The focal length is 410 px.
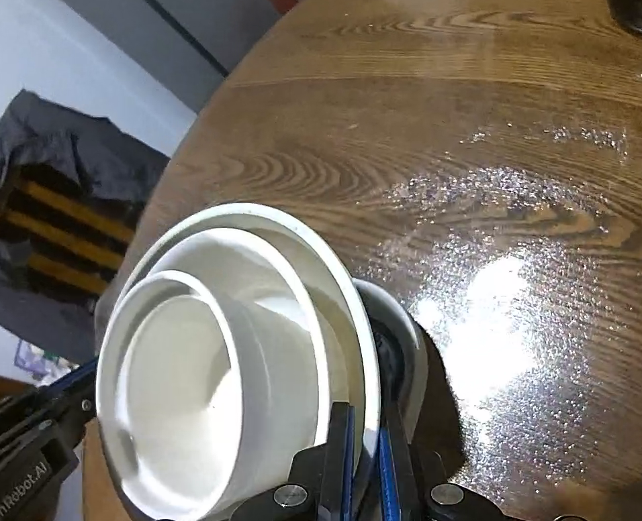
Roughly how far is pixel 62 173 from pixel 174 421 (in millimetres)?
772

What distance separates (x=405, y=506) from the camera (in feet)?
0.229

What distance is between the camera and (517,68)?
0.694 feet

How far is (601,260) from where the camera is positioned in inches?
5.88

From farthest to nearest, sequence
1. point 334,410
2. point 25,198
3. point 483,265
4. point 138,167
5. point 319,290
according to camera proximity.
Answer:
point 138,167 > point 25,198 > point 483,265 > point 319,290 > point 334,410

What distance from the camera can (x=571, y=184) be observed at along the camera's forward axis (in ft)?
0.554

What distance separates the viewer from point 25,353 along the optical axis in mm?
1339

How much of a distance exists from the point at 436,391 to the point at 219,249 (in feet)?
0.348

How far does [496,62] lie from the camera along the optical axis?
8.69 inches

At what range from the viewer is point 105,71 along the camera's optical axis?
1.397 metres

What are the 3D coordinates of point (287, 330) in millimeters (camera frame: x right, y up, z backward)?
(-10, -21, -125)

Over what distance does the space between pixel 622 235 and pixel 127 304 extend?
0.206 metres

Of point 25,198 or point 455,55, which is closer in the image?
point 455,55

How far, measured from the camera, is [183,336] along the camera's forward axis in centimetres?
15.2

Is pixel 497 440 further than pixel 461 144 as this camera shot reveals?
No

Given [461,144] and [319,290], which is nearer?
[319,290]

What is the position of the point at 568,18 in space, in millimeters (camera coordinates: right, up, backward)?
(159, 171, -208)

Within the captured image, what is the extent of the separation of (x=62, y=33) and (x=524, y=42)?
5.476 feet

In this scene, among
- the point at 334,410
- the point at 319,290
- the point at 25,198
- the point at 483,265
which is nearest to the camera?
the point at 334,410

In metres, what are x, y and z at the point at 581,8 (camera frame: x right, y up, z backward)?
(0.172, 0.184, -0.206)

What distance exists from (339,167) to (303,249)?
4.71 inches

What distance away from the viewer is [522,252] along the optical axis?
0.170 m

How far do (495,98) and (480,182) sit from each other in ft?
0.198
